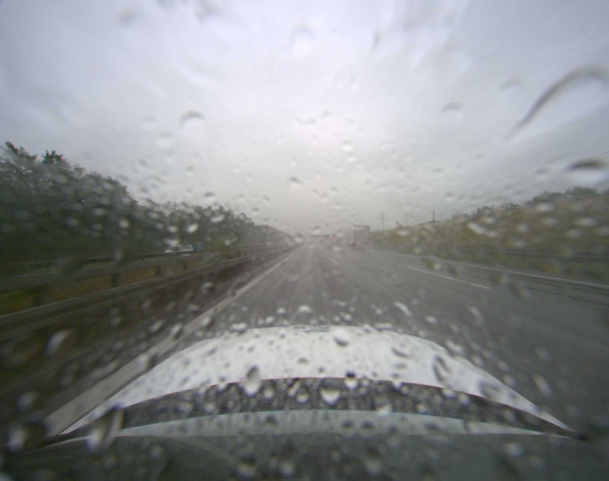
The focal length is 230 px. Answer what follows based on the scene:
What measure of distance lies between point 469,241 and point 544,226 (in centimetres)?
621

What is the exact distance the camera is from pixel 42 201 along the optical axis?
25.0m

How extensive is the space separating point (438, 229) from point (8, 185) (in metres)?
51.6

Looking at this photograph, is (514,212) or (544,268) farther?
(514,212)

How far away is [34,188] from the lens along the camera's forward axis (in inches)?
1046

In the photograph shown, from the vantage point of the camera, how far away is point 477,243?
22150 millimetres

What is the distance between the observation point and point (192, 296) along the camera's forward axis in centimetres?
670

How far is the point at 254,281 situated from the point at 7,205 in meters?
30.9

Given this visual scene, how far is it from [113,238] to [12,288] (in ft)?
131

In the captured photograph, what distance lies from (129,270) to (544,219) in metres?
27.4

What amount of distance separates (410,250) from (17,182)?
47686 millimetres

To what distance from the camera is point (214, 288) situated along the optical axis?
7737 mm

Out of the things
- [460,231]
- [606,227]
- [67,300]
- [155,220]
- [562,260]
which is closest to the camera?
[67,300]

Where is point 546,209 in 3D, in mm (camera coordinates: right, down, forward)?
(22084, -2739, 21141)

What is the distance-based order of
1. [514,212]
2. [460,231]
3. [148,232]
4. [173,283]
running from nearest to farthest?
[173,283] < [514,212] < [460,231] < [148,232]

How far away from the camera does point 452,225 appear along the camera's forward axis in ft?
109

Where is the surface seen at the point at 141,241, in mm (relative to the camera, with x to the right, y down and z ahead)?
(-28007, 310, 38058)

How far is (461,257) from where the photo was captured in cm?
1852

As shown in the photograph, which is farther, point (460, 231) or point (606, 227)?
point (460, 231)

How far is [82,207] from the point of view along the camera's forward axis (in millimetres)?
29680

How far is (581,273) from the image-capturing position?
10.2 m

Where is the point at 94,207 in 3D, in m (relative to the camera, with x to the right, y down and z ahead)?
(-33.23, -4.76, 35.30)

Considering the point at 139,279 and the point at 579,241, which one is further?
the point at 579,241
